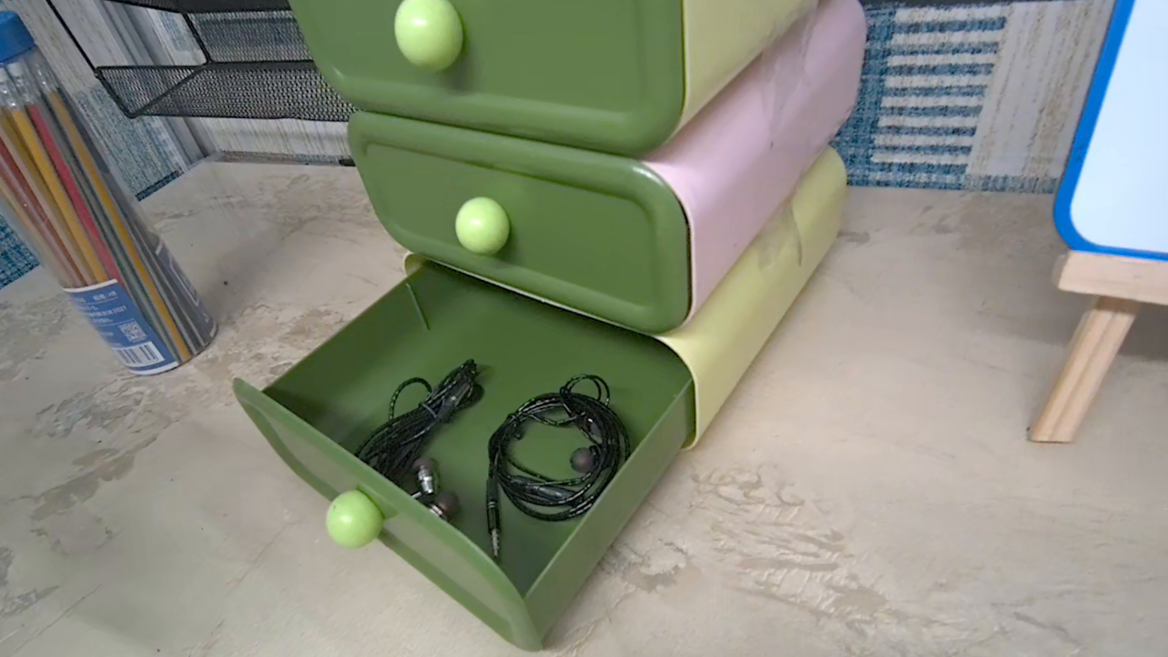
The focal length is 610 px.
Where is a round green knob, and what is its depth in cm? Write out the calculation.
Location: (428, 22)
Edges: (394, 31), (462, 31)
Apparent size = 462 - 394 = 68 px
Actual size ≈ 2.4 cm
Distance = focal length × actual size / apparent size = 610 × 2.4 / 68 = 21.5 cm
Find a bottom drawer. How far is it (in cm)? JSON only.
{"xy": [440, 321], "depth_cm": 40.9}
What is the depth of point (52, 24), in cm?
64.6
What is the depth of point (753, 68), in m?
0.248
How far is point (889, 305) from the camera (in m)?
0.381
